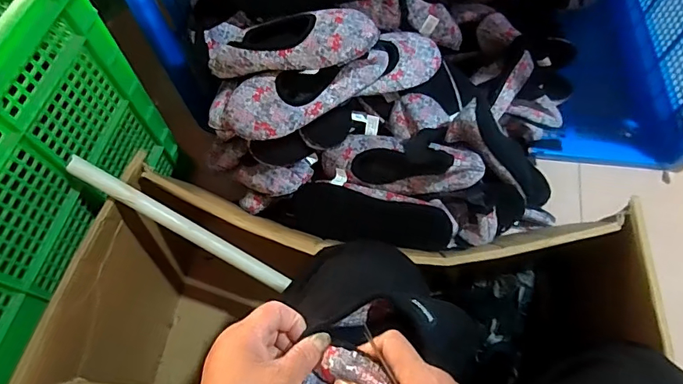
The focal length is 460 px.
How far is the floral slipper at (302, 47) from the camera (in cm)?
66.4
